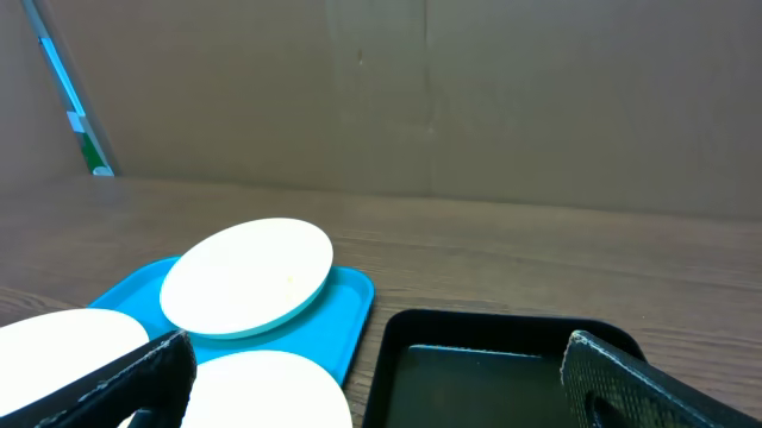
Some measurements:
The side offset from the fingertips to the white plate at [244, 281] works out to 15.4 centimeters left.
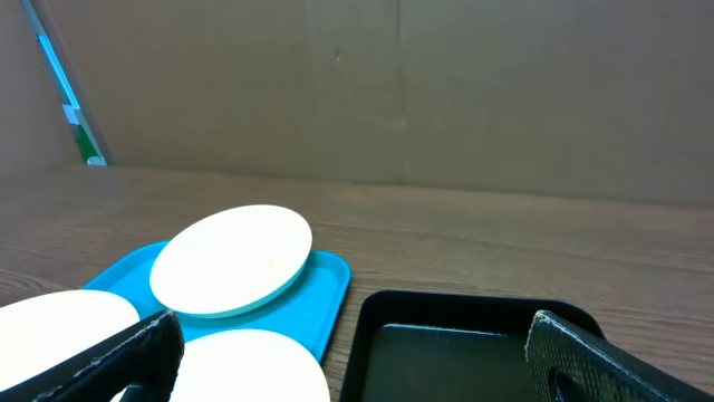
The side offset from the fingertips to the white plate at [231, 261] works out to 15.2 centimeters left.
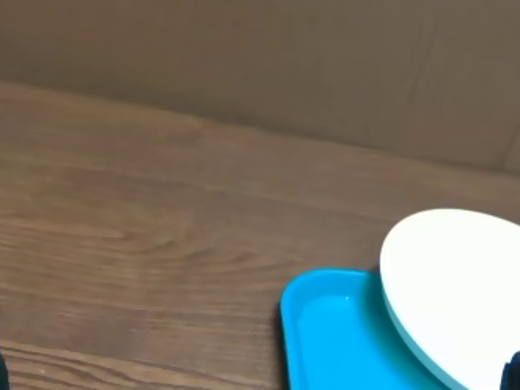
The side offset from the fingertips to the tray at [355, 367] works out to 6.3 centimeters right.
